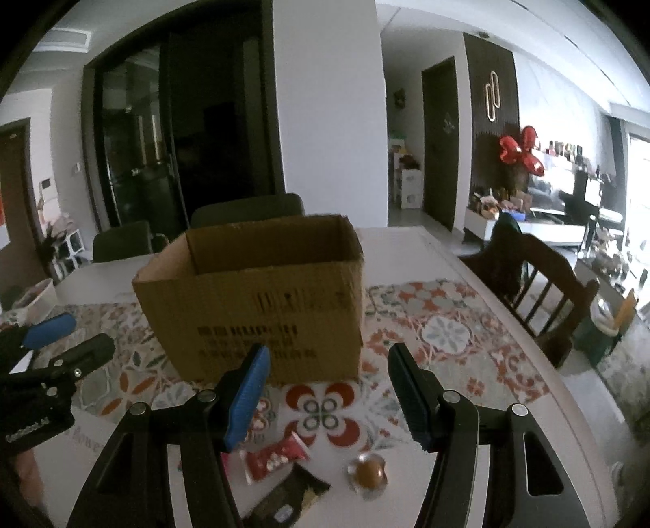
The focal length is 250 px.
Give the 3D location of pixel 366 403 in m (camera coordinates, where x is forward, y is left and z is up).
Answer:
(0.247, -0.040, -0.134)

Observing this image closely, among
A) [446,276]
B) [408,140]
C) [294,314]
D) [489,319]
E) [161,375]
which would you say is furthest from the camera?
[408,140]

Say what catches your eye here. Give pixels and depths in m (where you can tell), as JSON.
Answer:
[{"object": "dark packet", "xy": [293, 496]}, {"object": "open brown cardboard box", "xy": [260, 301], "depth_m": 0.208}, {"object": "wooden chair", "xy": [554, 262]}, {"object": "red wrapped candy", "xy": [276, 453], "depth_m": 0.183}]

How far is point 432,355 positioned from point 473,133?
249.1 cm

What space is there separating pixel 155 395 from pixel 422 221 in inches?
127.23

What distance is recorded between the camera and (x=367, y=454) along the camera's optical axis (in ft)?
0.637

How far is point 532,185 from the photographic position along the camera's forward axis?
6.343 feet

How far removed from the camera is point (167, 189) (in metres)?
1.375

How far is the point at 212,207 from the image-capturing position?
0.699 meters

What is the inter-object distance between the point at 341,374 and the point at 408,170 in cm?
346.9

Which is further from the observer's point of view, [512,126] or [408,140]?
[408,140]

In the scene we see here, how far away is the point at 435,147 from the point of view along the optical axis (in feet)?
8.918

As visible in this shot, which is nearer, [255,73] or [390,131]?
[255,73]

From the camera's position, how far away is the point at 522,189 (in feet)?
6.308

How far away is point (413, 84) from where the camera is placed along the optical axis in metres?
2.660

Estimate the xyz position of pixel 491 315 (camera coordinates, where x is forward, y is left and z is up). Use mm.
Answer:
(343, -264, -59)

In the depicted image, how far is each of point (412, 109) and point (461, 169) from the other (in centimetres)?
155.1

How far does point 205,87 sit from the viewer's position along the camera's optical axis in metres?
1.096
